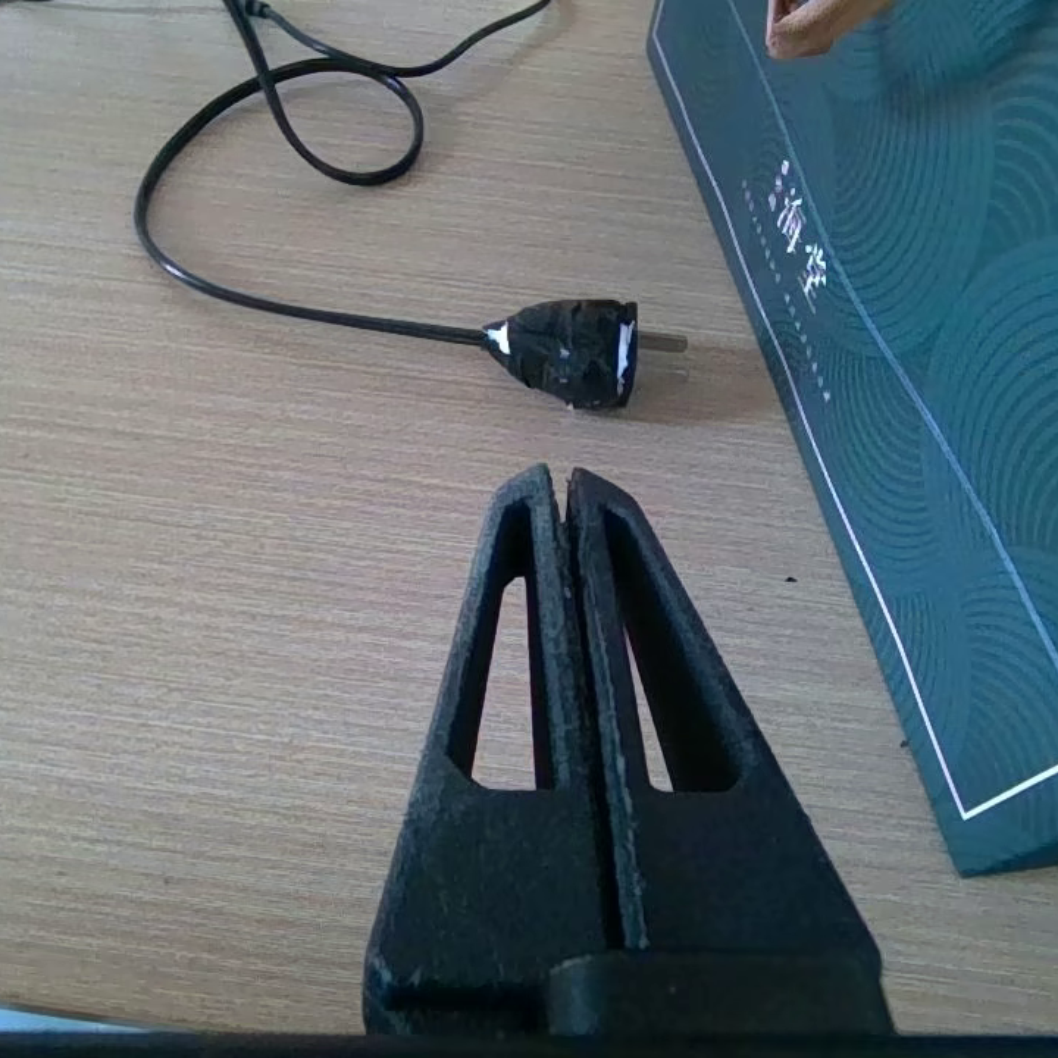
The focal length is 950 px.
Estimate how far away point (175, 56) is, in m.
0.36
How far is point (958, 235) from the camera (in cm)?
19.8
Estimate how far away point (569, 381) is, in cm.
26.9
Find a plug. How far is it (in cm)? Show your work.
Pixel: (566, 347)
Opposite edges: (492, 354), (637, 354)
Apparent size = 637 − 492 = 145 px
Actual size ≈ 4.1 cm
Depth = focal length × actual size / apparent size = 950 × 4.1 / 145 = 26.9 cm
